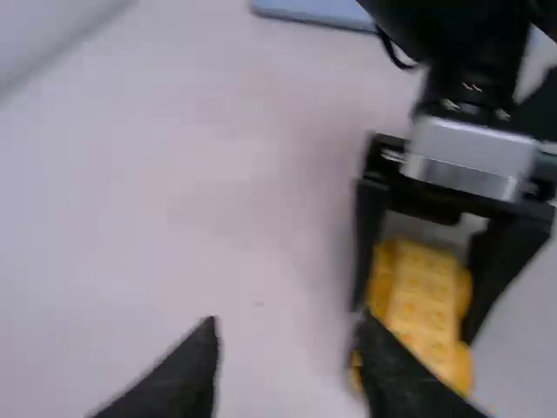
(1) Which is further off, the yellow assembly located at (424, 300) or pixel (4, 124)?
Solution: Pixel (4, 124)
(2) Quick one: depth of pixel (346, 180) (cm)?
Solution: 30.2 cm
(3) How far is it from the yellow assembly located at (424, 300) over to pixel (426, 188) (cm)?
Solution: 6.3 cm
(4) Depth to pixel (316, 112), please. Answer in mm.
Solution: 364 mm
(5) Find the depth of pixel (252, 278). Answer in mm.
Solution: 245 mm
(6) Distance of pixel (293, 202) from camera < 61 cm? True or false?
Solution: True
